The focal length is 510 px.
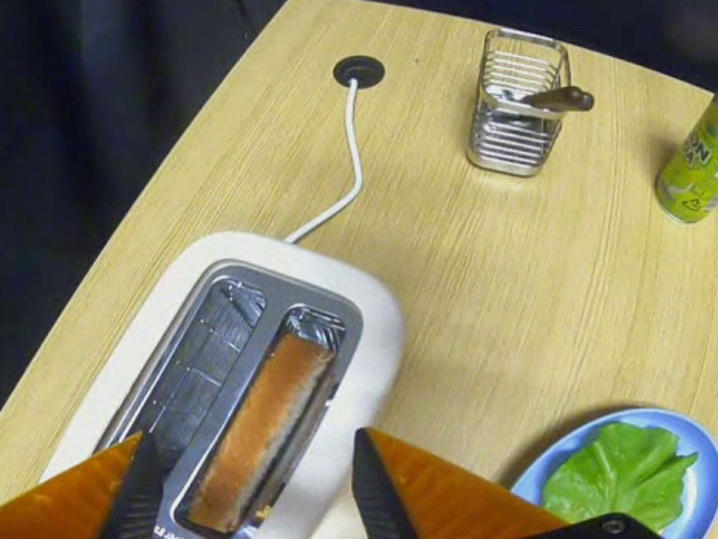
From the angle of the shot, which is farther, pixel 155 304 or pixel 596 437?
pixel 596 437

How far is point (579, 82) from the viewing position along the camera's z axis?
0.49 meters

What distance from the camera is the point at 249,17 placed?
0.82 metres

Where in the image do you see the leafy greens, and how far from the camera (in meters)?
(618,471), 0.312 meters

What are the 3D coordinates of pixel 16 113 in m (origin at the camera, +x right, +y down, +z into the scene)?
(-0.503, -0.266, 0.598)

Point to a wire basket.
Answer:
(514, 104)

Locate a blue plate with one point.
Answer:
(700,499)

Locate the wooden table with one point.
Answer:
[533,304]

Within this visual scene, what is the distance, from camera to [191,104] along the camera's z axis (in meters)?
0.90

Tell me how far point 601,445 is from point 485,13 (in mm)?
674

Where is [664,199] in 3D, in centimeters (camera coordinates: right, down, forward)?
(29.7, -6.7, 41.8)

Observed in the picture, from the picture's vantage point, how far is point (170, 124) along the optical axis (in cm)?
88.8

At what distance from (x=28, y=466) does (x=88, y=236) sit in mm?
609

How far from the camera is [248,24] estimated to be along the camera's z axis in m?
0.84

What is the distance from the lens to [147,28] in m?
0.72

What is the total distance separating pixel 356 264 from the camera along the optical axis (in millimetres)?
421

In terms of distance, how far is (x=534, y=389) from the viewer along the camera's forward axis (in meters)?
0.37

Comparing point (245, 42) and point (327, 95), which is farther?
point (245, 42)

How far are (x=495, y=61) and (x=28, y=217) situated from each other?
28.82 inches

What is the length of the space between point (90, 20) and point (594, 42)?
30.15 inches

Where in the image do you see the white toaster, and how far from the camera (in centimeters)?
(370,321), 21.8 centimeters

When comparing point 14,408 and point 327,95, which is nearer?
point 14,408
